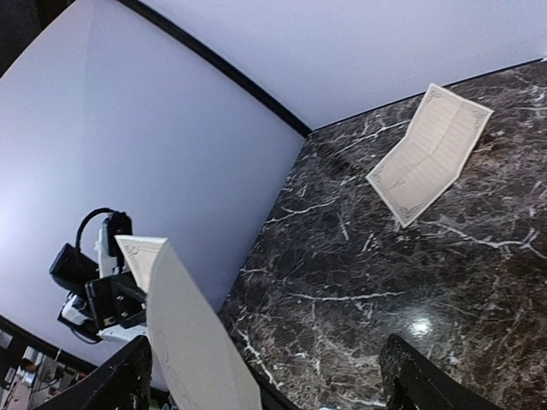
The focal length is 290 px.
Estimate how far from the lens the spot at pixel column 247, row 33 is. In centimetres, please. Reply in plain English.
The spot at pixel column 247, row 33 lies at roughly 72.7 centimetres from the camera.

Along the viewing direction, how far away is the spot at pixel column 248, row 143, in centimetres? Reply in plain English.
The distance between the lens and the spot at pixel column 248, row 143 is 92.9 centimetres.

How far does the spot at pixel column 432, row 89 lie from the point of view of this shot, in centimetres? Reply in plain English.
Along the camera's viewing axis, the spot at pixel column 432, row 89 is 49.2 centimetres out.

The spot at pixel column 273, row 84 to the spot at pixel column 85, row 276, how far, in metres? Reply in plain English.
The straight-line distance between the spot at pixel column 273, row 84 and the spot at pixel column 85, row 276 is 0.772 metres.

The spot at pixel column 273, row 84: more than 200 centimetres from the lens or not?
nope

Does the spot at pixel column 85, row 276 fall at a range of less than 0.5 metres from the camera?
yep

